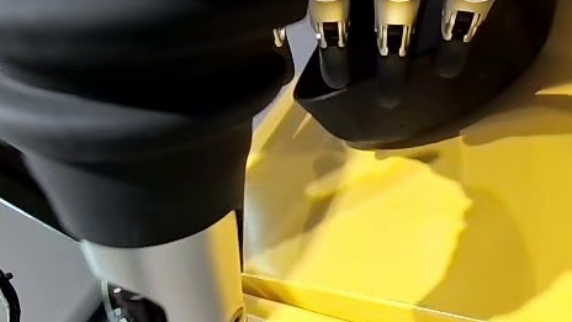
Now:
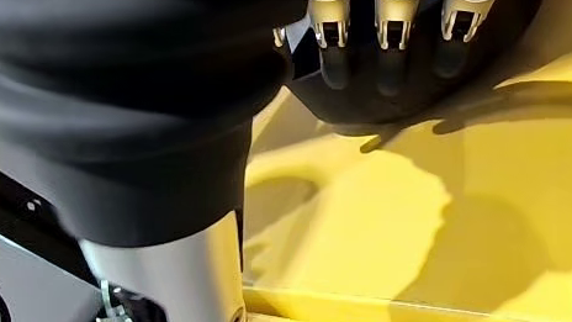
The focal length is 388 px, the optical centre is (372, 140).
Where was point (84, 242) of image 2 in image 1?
on the gripper
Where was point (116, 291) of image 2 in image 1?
on the gripper
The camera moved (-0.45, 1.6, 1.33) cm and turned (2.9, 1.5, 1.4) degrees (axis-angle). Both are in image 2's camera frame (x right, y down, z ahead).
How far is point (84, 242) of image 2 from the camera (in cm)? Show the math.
Same point in image 1: it moves with the camera, so can't triangulate
Depth by eye: about 6.8 cm
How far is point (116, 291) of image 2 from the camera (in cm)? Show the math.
Same point in image 1: it moves with the camera, so can't triangulate
Depth by eye: about 7.5 cm
